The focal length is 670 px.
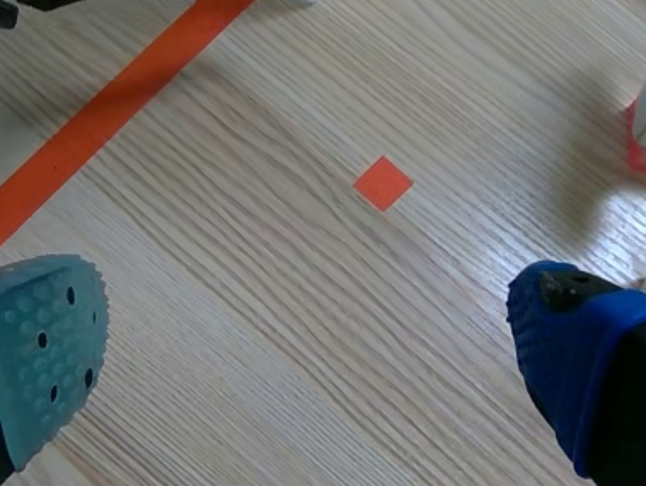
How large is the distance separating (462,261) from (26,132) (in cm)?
20.8

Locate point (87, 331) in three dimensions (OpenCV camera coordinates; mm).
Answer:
(-41, 16, 120)

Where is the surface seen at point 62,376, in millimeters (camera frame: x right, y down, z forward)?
(-43, 22, 113)

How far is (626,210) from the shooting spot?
1.010ft

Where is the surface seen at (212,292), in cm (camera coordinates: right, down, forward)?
(-4.8, 2.2, 29.7)

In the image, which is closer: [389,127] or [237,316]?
[237,316]

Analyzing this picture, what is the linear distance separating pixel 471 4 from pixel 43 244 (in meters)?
0.234

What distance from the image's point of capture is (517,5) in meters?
0.334

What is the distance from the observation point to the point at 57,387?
11.2 centimetres

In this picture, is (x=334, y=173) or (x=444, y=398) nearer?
(x=444, y=398)

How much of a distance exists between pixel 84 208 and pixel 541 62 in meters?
0.228

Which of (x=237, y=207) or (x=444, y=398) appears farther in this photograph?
(x=237, y=207)

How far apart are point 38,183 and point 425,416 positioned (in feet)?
0.661

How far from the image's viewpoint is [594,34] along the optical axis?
0.331m

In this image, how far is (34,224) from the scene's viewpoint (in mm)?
304

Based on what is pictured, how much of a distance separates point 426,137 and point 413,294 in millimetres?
76

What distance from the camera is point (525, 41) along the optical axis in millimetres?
329

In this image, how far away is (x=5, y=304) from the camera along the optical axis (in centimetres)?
9.8

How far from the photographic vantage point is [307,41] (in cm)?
32.8

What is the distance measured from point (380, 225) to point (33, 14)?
19.5 centimetres

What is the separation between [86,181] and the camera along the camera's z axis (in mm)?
309
